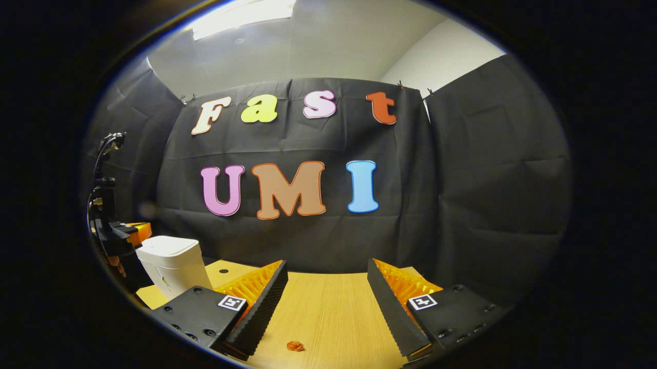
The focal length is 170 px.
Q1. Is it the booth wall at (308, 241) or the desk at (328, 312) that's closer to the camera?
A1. The desk

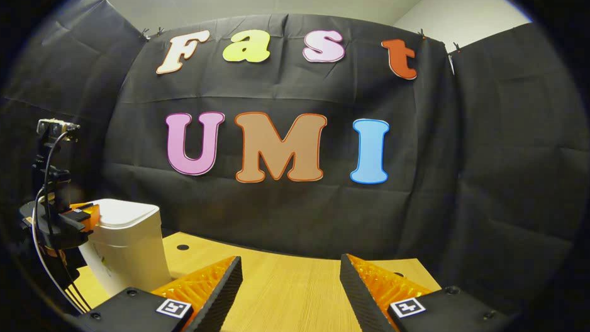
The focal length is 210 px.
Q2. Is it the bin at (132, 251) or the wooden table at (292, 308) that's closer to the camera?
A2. The bin

